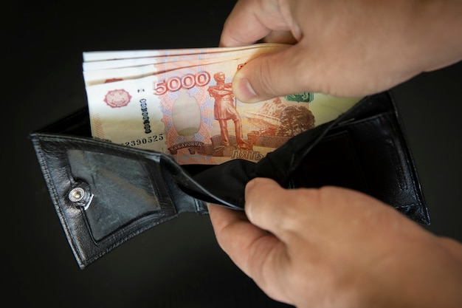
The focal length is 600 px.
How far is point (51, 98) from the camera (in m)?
0.39
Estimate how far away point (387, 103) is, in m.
0.28
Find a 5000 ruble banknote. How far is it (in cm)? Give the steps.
Location: (201, 114)
Edges: (91, 111), (354, 103)
Size in pixels = sqrt((354 - 91)^2 + (111 - 103)^2) = 263 px
Physical size ≈ 14.5 cm
Distance = focal length * physical size / size in pixels = 600 * 14.5 / 263 = 33.1 cm
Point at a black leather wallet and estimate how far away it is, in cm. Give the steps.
Location: (172, 189)
Edges: (51, 192), (411, 156)
Size in pixels = sqrt((411 - 51)^2 + (192 - 156)^2) = 362 px
Physical size ≈ 17.8 cm
Distance = focal length * physical size / size in pixels = 600 * 17.8 / 362 = 29.5 cm
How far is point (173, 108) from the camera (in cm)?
33.0
